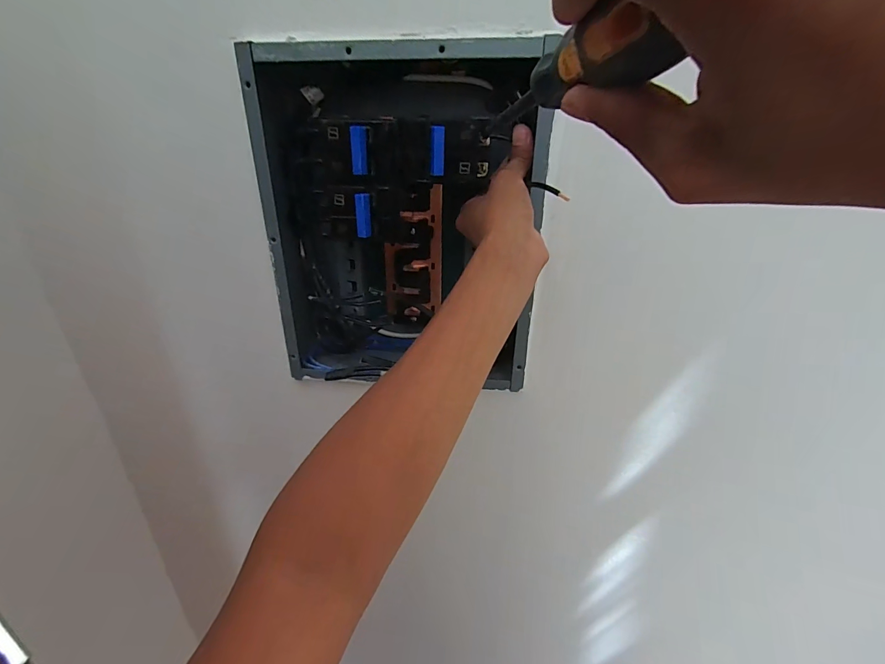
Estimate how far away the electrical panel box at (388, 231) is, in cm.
37.9
